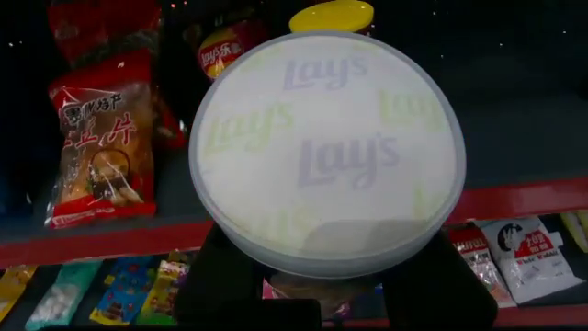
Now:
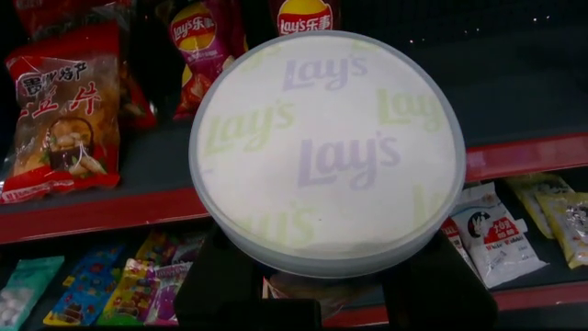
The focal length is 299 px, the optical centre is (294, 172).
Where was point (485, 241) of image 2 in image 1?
[516, 255]
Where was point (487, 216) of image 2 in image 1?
[519, 228]
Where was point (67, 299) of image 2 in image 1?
[109, 297]
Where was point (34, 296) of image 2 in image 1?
[80, 292]
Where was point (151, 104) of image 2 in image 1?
[181, 124]
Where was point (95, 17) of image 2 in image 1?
[128, 45]
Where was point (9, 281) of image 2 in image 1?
[58, 277]
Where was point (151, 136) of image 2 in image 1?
[182, 159]
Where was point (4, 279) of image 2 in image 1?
[54, 276]
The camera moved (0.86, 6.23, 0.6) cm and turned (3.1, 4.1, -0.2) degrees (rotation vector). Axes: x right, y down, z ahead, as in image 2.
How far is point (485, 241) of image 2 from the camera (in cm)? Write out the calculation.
In image 1: (516, 255)
Lens distortion: small
With the camera's turn undone = (516, 255) rotated by (-3.1, -4.1, 0.2) degrees = (487, 269)
Parallax in y = 269 - 241 = 28 px
Pixels from centre = 269 - 172 = 97 px
Depth = (focal length * move down - pixels from centre * move ahead) / parallax = (299 * 6.23 - 97 * 0.6) / 28 = (1862.77 - 58.2) / 28 = 1804.57 / 28 = 64.4 cm
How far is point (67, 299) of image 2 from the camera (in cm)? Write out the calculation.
In image 1: (109, 297)
Lens distortion: small
With the camera's turn undone = (109, 297) rotated by (-3.1, -4.1, 0.2) degrees = (72, 323)
Parallax in y = 323 - 299 = 24 px
Pixels from centre = 323 - 172 = 151 px
Depth = (focal length * move down - pixels from centre * move ahead) / parallax = (299 * 6.23 - 151 * 0.6) / 24 = (1862.77 - 90.6) / 24 = 1772.17 / 24 = 73.8 cm
